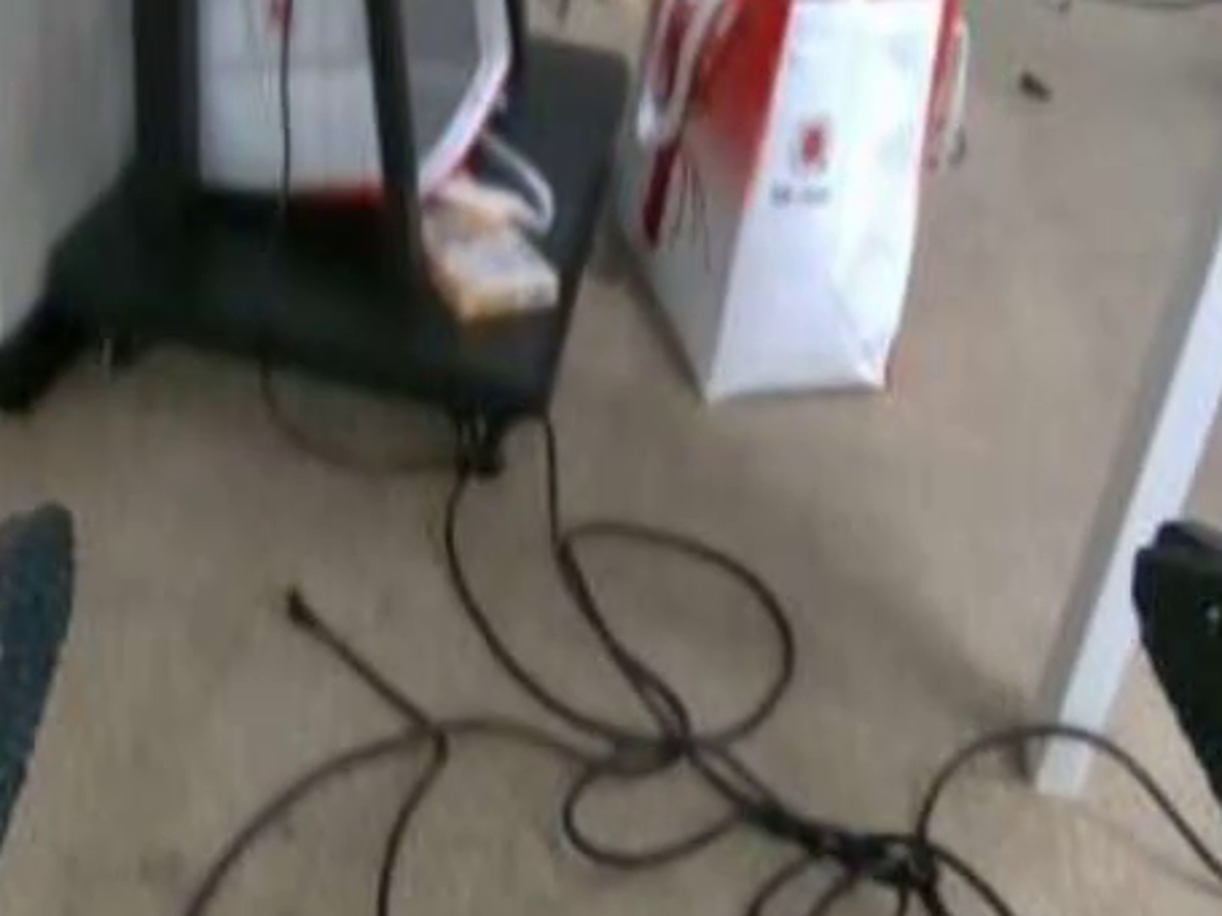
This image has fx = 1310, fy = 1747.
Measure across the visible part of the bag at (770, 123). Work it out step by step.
True size: about 27.1 cm
Edge pixels: (640, 92), (925, 161)
Size in the image = sqrt((925 - 640)^2 + (161 - 92)^2) = 293 px
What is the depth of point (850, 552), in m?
1.069
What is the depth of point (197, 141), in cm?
110.7
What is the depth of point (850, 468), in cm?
115.4
